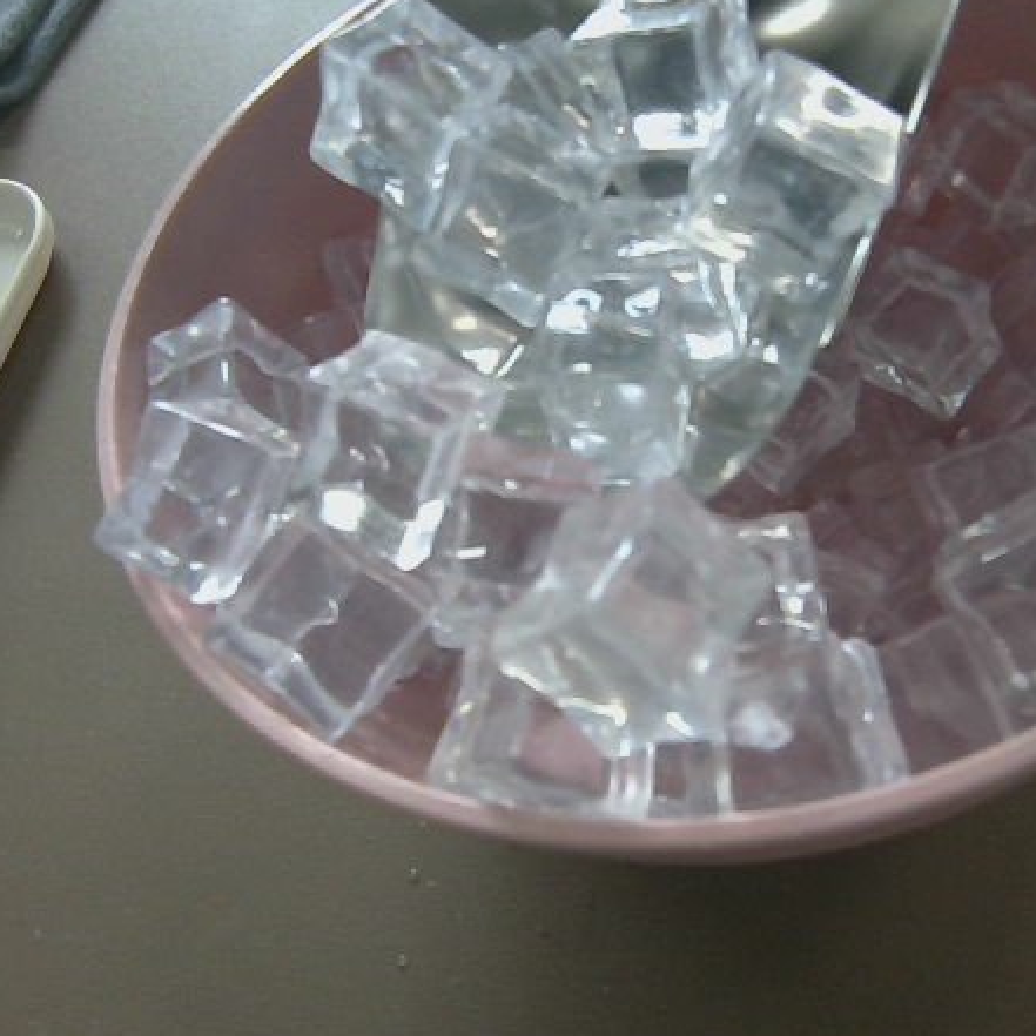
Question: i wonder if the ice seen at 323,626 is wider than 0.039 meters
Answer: no

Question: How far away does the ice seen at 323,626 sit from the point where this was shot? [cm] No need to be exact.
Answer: Close to 16 centimeters.

